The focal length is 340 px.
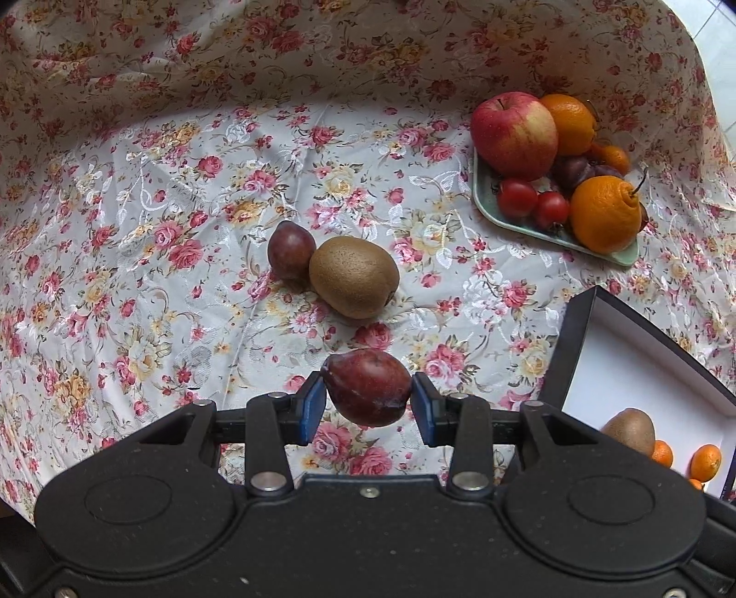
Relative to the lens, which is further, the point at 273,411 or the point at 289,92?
the point at 289,92

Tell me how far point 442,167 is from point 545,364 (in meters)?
0.18

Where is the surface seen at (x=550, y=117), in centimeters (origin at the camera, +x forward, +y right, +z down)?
(21.4, 14.0, -14.2)

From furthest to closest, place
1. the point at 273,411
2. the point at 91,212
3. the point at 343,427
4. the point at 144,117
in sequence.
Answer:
the point at 144,117 → the point at 91,212 → the point at 343,427 → the point at 273,411

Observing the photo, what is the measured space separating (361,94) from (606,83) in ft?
0.83

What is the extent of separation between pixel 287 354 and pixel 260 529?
0.596 feet

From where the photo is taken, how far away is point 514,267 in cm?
25.4

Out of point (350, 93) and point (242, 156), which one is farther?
point (350, 93)

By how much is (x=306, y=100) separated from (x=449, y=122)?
139mm

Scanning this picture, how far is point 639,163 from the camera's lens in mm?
294

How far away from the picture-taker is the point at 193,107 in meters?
0.28

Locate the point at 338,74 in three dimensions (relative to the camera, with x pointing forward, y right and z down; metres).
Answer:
(0.275, -0.031, -0.214)

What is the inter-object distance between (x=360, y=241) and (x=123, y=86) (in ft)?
1.02

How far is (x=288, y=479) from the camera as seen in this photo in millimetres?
62

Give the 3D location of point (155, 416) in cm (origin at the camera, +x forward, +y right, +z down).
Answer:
(20.3, -15.6, 8.5)

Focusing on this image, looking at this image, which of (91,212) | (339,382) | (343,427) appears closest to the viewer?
(339,382)

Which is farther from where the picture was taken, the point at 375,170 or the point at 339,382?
the point at 375,170

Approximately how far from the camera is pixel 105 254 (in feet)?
0.77

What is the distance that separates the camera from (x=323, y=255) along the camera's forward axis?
0.21 metres

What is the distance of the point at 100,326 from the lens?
0.22 metres

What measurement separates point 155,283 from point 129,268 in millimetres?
34

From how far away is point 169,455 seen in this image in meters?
0.06

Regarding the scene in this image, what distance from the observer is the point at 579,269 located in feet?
0.84
